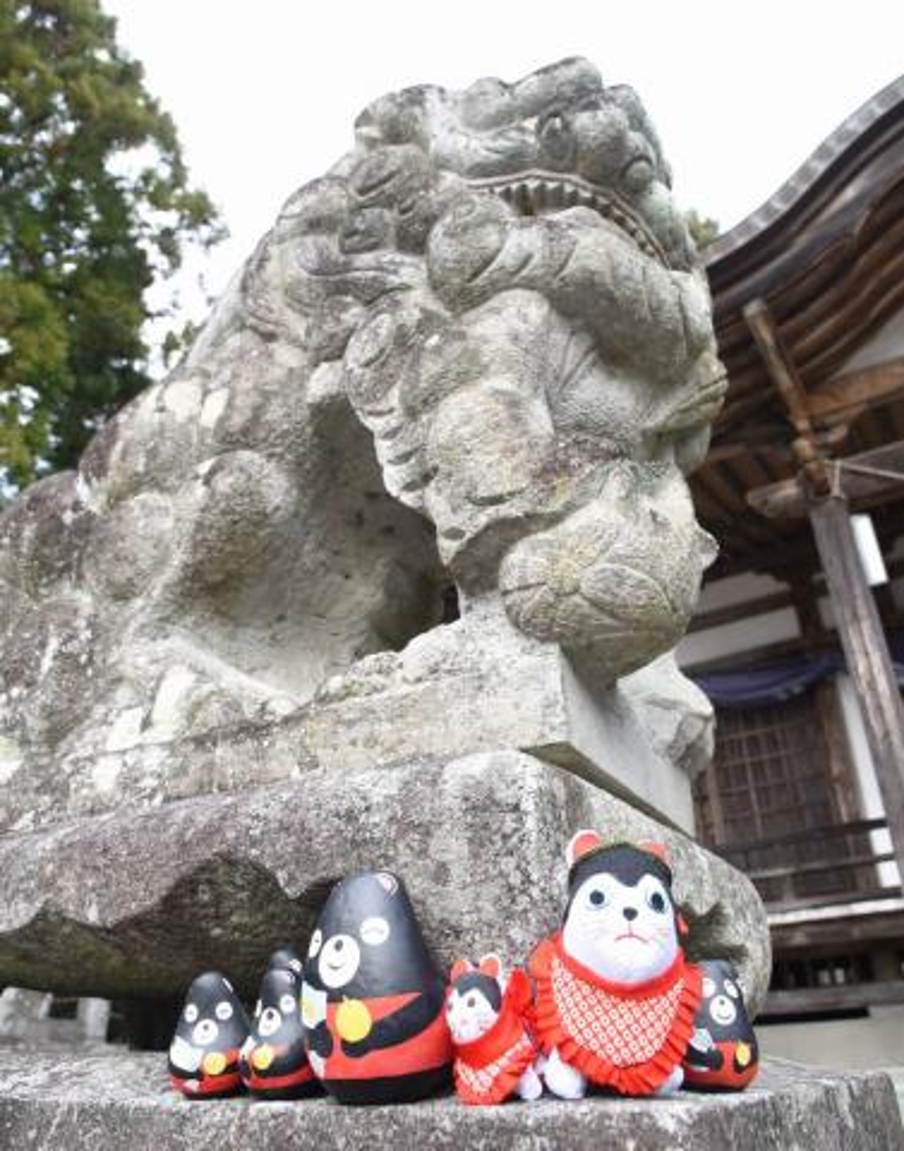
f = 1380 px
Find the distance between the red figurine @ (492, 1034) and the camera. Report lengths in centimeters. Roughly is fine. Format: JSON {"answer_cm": 77}
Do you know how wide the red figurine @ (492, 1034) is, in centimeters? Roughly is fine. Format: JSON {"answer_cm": 4}
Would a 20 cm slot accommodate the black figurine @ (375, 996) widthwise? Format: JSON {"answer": true}
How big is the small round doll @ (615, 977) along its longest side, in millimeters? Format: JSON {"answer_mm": 138}
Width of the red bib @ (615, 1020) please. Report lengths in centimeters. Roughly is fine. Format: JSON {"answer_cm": 9}
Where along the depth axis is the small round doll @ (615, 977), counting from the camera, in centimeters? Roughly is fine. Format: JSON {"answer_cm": 77}
